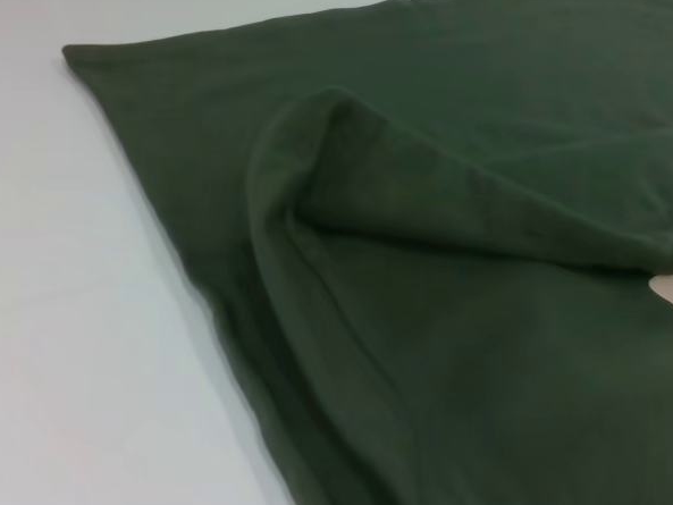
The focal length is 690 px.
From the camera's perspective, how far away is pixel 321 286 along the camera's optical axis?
28.9cm

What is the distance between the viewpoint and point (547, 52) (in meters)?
0.46

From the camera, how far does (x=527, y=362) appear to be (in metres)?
0.26

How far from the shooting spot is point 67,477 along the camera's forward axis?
0.729 ft

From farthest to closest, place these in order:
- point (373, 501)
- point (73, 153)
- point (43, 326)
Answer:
point (73, 153) → point (43, 326) → point (373, 501)

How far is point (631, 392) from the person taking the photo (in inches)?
9.90

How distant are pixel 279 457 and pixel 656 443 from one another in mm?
127

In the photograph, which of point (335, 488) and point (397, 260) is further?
point (397, 260)

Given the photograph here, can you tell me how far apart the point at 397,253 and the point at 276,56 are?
0.20 m

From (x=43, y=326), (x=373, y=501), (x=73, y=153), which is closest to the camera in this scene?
(x=373, y=501)

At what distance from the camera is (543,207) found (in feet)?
1.03

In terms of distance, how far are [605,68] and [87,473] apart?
1.267 feet

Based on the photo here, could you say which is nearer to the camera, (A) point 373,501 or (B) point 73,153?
(A) point 373,501

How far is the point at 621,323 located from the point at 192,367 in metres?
0.17

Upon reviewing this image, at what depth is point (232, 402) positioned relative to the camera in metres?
0.24

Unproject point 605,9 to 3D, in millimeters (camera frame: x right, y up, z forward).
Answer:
(199, 180, 518)

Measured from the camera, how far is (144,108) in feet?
1.28

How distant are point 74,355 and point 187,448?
0.204ft

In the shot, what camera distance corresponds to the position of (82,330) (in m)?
0.27

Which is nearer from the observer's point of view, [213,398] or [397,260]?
[213,398]

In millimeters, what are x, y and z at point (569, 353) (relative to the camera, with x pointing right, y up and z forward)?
(88, -38, 265)

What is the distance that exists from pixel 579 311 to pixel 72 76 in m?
0.32

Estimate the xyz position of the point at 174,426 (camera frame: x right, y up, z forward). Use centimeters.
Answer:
(-5.5, -5.9, 23.7)
